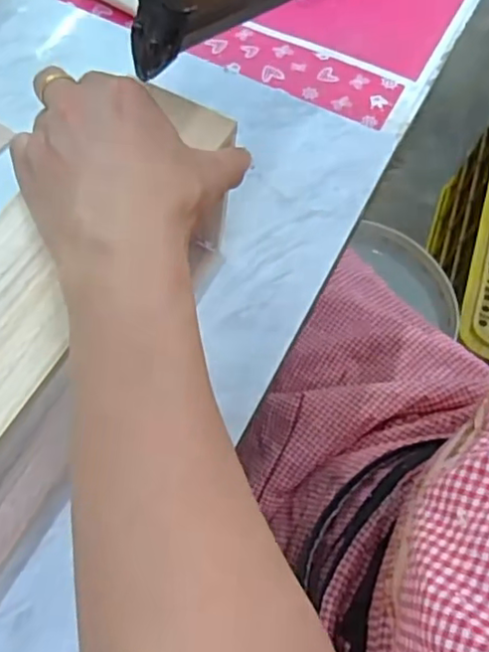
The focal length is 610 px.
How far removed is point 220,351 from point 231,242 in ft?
0.30

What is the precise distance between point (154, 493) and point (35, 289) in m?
0.12

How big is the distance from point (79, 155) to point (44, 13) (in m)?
0.40

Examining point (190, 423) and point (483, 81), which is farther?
point (483, 81)

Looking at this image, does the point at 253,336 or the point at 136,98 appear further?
the point at 253,336

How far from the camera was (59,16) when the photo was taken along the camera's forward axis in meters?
0.56

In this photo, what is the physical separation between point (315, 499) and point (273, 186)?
9.50 inches

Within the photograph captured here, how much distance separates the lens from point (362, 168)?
519 mm

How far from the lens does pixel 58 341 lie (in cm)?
26.9

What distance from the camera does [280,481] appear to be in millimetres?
504

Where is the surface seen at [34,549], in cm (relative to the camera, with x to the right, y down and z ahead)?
(-12.5, 13.0, 36.2)

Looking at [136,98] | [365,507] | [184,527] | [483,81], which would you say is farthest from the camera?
[483,81]

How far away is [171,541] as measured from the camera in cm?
19.9

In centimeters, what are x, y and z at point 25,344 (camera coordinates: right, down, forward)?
(-9.9, 0.8, 26.7)

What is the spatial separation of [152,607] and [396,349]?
15.00 inches

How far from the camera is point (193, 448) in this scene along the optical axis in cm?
21.9

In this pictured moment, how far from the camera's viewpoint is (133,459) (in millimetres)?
208

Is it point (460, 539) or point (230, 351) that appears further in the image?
point (230, 351)

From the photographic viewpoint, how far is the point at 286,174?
50.1 centimetres

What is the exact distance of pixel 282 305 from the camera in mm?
448

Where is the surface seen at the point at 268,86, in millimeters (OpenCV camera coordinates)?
(21, -221, 551)

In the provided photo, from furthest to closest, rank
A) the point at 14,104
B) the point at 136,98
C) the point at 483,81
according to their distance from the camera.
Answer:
the point at 483,81
the point at 14,104
the point at 136,98

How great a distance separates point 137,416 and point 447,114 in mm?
1796
